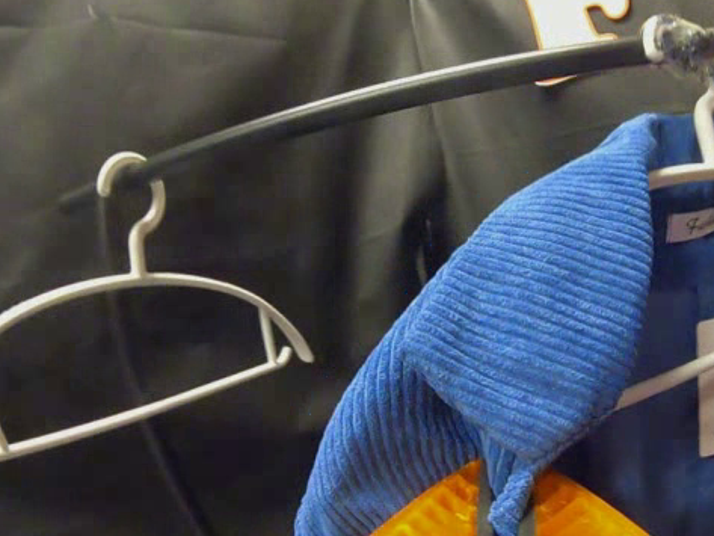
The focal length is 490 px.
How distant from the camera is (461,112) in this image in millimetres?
810

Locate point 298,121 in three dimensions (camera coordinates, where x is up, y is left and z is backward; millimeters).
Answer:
(86, 35, -246)

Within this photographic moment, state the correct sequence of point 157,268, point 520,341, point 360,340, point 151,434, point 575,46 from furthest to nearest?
point 360,340 > point 157,268 > point 151,434 > point 575,46 > point 520,341

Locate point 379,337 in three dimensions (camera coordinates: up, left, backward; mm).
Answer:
(-129, -34, -785)

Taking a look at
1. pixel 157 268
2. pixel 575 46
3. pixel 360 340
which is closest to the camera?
pixel 575 46

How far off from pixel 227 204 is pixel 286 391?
0.314 meters

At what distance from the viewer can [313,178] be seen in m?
0.762

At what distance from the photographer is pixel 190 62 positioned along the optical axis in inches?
25.61

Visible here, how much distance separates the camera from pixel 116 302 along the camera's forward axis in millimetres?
315

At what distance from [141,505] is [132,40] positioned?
71.8 centimetres

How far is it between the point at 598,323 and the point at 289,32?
82.2 centimetres

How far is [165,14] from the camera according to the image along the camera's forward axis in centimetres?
62.3

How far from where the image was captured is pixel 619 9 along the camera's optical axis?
56.7 centimetres

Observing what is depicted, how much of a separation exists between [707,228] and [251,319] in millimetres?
606

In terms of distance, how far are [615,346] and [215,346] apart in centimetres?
61.0

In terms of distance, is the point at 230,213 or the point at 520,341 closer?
the point at 520,341

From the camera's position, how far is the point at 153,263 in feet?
2.024

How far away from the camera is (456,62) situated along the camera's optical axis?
31.86 inches

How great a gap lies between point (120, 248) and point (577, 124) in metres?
0.655

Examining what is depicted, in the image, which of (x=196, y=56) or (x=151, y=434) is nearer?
(x=151, y=434)

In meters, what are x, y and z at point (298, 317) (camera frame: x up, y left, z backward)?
(-0.084, 0.091, -0.723)

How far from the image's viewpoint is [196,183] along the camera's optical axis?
65.9 centimetres

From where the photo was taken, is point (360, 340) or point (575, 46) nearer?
point (575, 46)
